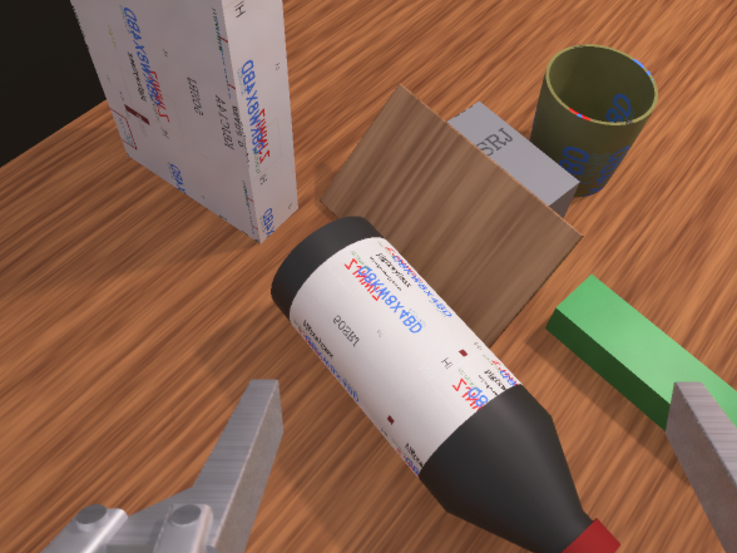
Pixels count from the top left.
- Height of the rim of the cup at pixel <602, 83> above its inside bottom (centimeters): 5.9 cm
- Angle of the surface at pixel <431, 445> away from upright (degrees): 38°
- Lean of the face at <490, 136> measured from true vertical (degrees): 90°
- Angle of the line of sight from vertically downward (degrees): 33°
